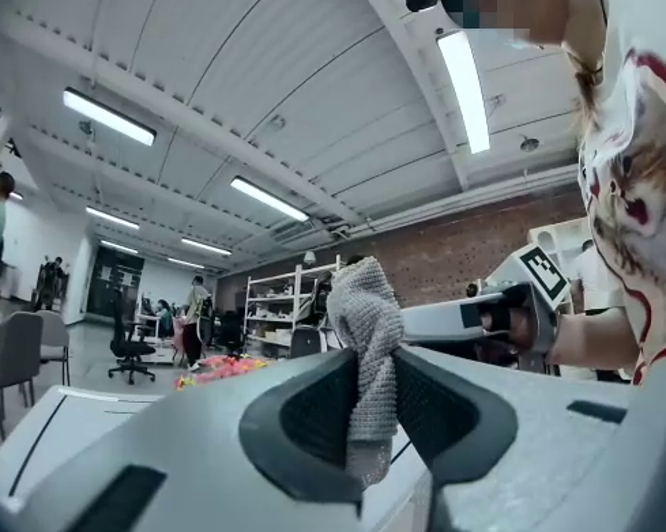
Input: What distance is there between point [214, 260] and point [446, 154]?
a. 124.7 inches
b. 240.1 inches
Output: b. 240.1 inches
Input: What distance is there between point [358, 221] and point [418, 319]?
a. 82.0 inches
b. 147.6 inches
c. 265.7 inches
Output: b. 147.6 inches
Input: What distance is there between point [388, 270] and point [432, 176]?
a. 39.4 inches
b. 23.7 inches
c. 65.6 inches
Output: c. 65.6 inches
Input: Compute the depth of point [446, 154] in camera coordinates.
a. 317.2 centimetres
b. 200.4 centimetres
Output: b. 200.4 centimetres
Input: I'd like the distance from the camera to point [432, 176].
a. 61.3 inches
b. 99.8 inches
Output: b. 99.8 inches
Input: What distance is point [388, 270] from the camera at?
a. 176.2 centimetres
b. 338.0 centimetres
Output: b. 338.0 centimetres
